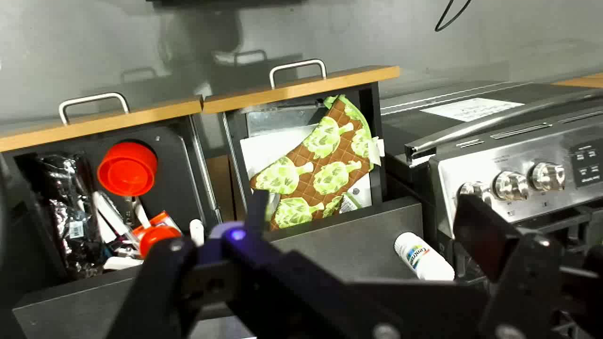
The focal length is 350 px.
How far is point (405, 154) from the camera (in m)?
0.719
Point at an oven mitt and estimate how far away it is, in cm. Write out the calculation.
Pixel: (314, 173)
Edge pixels: (270, 221), (365, 120)
Span in pixels = sqrt((365 - 270)**2 + (221 - 120)**2) = 139 px
True span ~ 26.9 cm
Depth = focal length * true span / span in pixels = 350 * 26.9 / 139 = 67.7 cm
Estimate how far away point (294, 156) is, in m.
0.658
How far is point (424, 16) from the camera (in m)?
1.264
